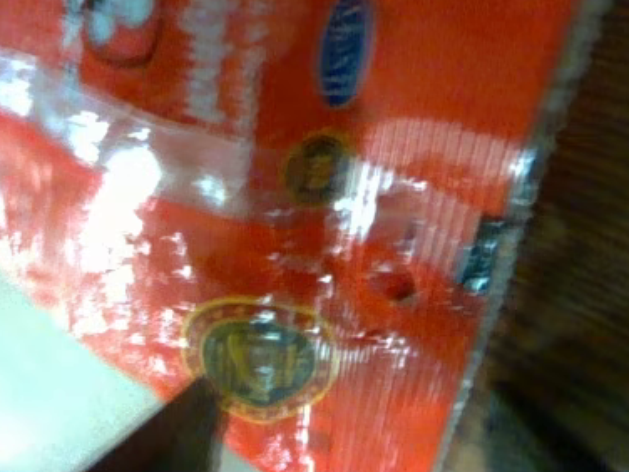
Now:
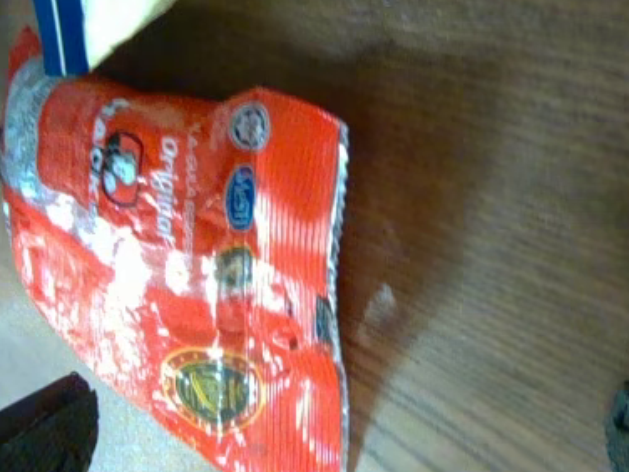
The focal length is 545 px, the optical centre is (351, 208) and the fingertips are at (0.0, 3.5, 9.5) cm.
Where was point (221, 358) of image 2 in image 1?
[278, 314]
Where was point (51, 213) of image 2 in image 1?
out of view
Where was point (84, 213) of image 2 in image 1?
[53, 86]
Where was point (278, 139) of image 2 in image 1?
out of view
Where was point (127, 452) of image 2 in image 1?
[111, 432]
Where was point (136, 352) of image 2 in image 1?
[138, 303]
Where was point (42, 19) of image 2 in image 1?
out of view
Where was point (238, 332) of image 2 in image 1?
[310, 273]
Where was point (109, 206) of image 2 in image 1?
[98, 68]
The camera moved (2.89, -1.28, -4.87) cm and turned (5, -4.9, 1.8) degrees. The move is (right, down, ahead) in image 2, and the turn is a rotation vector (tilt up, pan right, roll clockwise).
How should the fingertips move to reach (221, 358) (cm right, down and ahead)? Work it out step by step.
In image 1: (278, 314)
Lens distortion: small
Without the rotation = (278, 314) rotated by (-5, 4.9, -1.8) degrees = (328, 365)
Disparity in x = 328 - 221 = 107 px
Pixels from centre = 328 - 351 = -23 px
Depth = (focal length * move right - pixels from centre * move ahead) / disparity = (545 * 2.89 - (-23) * (-4.87)) / 107 = (1575.05 - 112.01) / 107 = 1463.04 / 107 = 13.7 cm
Right of the camera = (x - centre x) * depth / focal length = (221 - 351) * 13.7 / 545 = -3.3 cm
Down from the camera = (y - centre y) * depth / focal length = (358 - 208) * 13.7 / 545 = 3.8 cm
From the fingertips = (right, down, depth) - fingertips = (-3.3, 3.8, 13.7) - (0.0, 3.5, 9.5) = (-3.3, 0.3, 4.2) cm
Would closing now pinch that exact spot? no
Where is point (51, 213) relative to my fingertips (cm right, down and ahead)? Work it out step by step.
In image 1: out of view, so can't triangulate
Depth by eye ≈ 16.2 cm
Right of the camera = (x - centre x) * depth / focal length = (51 - 351) * 16.2 / 545 = -8.9 cm
Down from the camera = (y - centre y) * depth / focal length = (213 - 208) * 16.2 / 545 = 0.1 cm
From the fingertips = (right, down, depth) - fingertips = (-8.9, 0.1, 16.2) - (0.0, 3.5, 9.5) = (-8.9, -3.4, 6.7) cm
Would closing now pinch that exact spot? no
